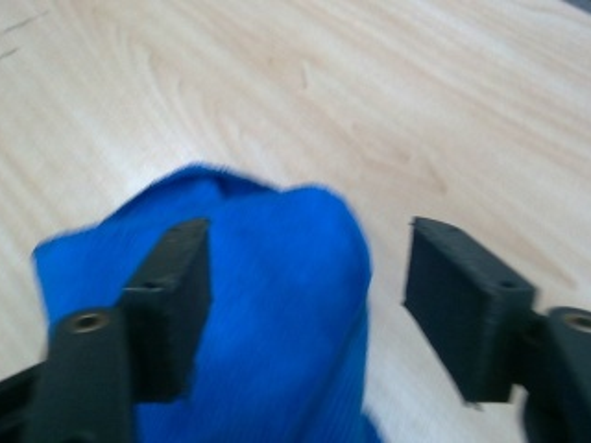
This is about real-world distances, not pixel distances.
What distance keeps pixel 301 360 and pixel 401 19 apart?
9.06 inches

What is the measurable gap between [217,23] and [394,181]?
158mm

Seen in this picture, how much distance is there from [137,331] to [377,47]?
0.242 meters

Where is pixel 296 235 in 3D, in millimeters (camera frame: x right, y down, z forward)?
(0, 6, 180)

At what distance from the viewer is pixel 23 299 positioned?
0.173 metres

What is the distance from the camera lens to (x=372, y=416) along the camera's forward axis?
160 millimetres

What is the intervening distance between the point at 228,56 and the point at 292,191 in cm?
11.3

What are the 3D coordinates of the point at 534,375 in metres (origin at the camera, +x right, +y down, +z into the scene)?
(0.040, 0.026, 0.069)

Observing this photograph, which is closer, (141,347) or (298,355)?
(141,347)

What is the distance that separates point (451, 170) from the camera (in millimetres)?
216

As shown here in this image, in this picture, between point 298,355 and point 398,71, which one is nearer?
point 298,355

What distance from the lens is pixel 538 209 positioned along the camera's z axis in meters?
0.208

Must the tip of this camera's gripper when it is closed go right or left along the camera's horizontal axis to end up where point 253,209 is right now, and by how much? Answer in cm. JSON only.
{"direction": "left", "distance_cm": 2.2}

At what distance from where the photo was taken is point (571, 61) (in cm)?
25.9

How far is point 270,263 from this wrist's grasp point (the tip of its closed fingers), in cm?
6.4

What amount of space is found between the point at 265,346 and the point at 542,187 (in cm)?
16.5

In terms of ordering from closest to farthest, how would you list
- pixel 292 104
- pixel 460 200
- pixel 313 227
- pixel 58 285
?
pixel 58 285, pixel 313 227, pixel 460 200, pixel 292 104

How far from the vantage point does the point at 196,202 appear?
0.186 metres

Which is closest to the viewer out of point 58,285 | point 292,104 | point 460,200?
point 58,285

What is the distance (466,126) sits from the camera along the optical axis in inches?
9.07

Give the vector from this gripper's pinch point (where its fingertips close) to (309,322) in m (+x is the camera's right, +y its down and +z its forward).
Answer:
(0.002, 0.035, 0.053)

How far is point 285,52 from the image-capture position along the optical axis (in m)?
0.251

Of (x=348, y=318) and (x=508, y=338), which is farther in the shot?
(x=348, y=318)

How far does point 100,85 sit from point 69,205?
0.266ft

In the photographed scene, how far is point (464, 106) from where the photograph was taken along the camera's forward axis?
237 millimetres

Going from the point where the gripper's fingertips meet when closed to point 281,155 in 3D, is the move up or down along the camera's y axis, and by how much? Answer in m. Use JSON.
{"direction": "up", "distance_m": 0.041}

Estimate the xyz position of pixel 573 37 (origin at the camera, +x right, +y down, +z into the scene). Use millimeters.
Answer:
(181, -120, 269)
